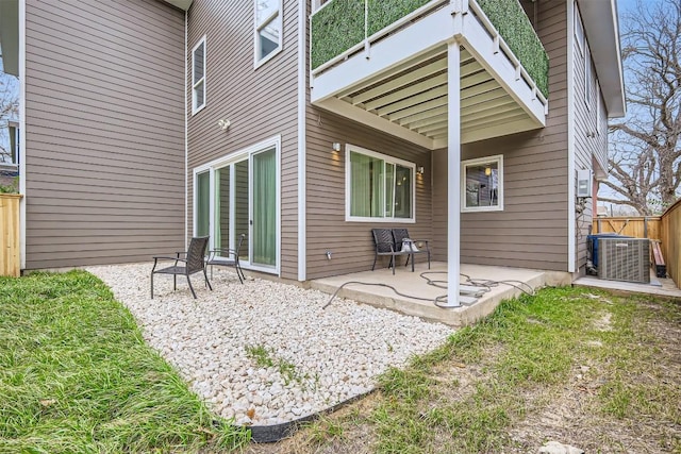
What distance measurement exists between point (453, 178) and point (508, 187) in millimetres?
3550

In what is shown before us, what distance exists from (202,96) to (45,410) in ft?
24.4

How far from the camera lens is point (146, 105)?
7.42 metres

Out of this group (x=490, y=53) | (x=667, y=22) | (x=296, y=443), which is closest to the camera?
(x=296, y=443)

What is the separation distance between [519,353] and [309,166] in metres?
3.62

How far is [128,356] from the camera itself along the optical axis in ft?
7.97

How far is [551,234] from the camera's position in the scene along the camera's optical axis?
5.74 meters

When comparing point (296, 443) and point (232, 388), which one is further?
point (232, 388)

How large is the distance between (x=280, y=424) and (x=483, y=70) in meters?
4.62

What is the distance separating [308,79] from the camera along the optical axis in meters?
5.06

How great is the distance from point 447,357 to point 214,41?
25.6 feet

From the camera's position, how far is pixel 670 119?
12.2 m

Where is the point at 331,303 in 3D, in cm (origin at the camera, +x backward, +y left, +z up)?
(-418, 12, -98)

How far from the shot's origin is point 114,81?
692 cm

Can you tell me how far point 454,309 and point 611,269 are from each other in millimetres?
4437

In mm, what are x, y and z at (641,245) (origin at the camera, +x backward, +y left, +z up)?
(-5414, -4983, -300)

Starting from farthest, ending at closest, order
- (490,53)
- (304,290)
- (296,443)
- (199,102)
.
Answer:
(199,102) > (304,290) > (490,53) > (296,443)

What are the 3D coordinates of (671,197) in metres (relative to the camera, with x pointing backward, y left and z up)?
(-12.37, -12.55, 1.13)

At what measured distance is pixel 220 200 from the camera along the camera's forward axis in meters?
6.95

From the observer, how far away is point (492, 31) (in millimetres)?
3986

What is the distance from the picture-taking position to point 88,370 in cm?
219

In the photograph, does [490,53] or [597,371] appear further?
[490,53]

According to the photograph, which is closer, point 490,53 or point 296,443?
point 296,443
